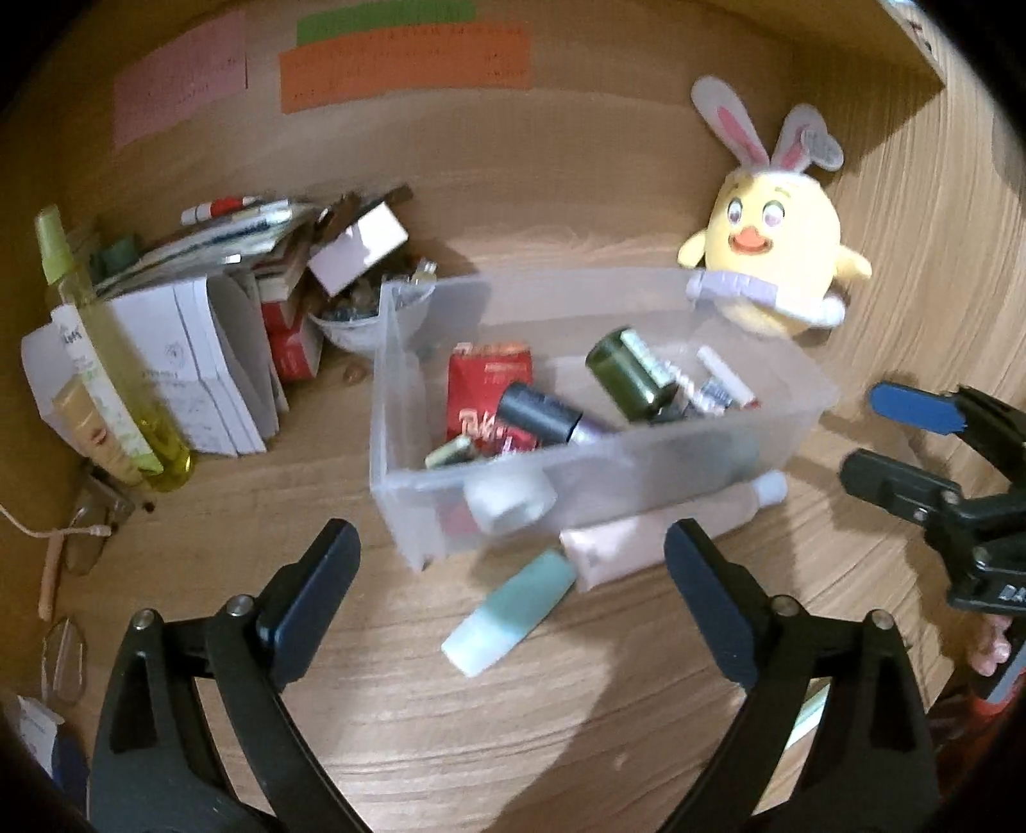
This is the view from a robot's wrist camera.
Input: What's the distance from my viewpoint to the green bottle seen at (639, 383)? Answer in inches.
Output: About 9.0 in
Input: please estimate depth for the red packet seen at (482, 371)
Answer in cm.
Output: About 24.9 cm
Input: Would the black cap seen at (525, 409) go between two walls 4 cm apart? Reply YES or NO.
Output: YES
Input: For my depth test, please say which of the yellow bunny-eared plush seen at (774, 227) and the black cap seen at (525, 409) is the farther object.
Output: The yellow bunny-eared plush
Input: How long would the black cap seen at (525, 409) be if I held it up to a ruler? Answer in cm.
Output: About 4.3 cm
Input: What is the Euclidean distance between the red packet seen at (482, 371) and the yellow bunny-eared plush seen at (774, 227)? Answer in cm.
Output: About 29.0 cm
